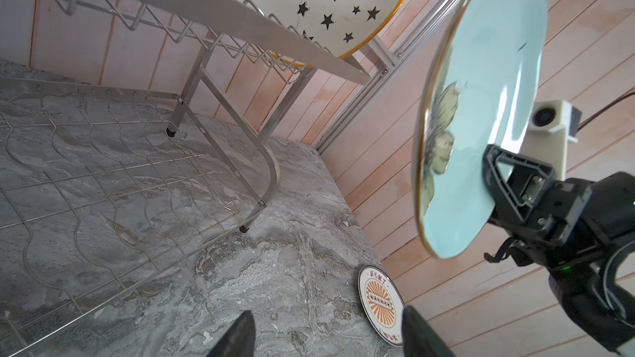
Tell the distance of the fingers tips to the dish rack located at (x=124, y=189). ~38.3 cm
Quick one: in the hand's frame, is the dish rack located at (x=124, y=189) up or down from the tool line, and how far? down 6.9 cm
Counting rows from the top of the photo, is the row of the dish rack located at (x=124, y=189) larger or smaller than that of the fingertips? smaller
